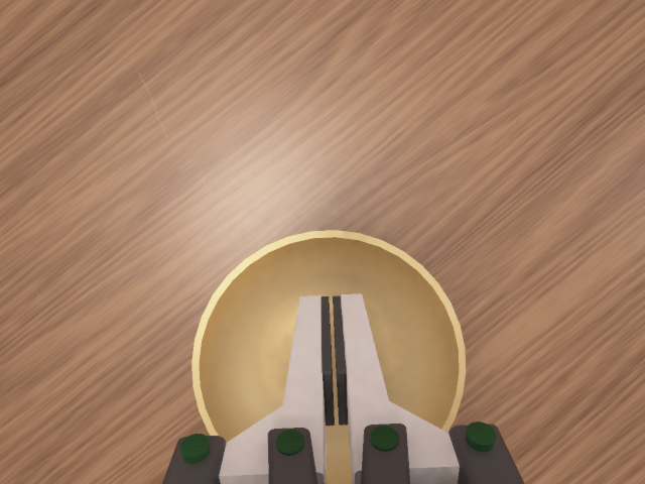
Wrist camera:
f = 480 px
the camera and the bowl near (265,325) more than 0.1 m apart? Yes or no? Answer: yes
What's the camera depth reading for the surface at (397,169) in meters? Answer: 0.233 m from the camera.
the depth at the surface at (552,10) in meters? Answer: Estimated at 0.233 m.
Range to the surface at (506,247) in meters? Answer: I'd estimate 0.236 m.
